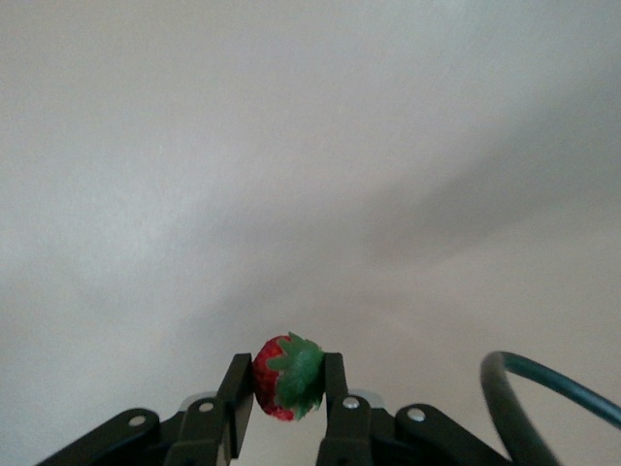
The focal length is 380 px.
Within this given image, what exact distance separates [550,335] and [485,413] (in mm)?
78

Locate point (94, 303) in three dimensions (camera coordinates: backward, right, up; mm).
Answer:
(-293, -172, -54)

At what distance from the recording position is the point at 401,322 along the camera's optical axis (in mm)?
269

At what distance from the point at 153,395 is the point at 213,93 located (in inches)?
9.86

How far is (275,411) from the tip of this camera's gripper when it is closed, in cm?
2.6

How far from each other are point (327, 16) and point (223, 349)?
0.24 meters

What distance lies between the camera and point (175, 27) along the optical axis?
222 mm

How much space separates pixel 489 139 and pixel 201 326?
0.785 ft

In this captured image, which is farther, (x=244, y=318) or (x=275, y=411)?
(x=244, y=318)

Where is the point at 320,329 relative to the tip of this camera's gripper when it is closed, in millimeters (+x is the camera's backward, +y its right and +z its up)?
(-113, 17, -10)

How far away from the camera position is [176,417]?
4.68 inches

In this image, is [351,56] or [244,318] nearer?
[351,56]

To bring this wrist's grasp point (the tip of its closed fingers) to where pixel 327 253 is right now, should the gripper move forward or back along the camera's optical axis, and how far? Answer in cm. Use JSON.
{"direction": "forward", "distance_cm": 9.4}

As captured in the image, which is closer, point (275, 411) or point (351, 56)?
point (275, 411)

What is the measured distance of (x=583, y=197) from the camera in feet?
0.75

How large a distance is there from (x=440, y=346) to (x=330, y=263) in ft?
0.33

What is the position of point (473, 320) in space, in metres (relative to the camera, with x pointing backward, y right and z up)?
(-0.262, 0.113, -0.060)

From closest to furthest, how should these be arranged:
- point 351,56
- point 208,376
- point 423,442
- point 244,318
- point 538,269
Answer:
1. point 423,442
2. point 351,56
3. point 538,269
4. point 244,318
5. point 208,376

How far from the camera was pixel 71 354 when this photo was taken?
31.2cm

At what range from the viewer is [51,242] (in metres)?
0.28

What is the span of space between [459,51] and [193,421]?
223 mm

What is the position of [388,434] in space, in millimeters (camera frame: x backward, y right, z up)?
(-108, 22, -58)

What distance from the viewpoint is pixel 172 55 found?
0.745 feet

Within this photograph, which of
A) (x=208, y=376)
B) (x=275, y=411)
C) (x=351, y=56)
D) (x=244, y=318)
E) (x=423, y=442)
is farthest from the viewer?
(x=208, y=376)

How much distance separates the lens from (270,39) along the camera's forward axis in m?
0.22

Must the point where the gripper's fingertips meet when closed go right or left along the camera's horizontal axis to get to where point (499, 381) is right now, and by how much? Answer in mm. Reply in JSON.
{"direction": "right", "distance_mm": 57}

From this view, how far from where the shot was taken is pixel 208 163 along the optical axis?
24.7cm
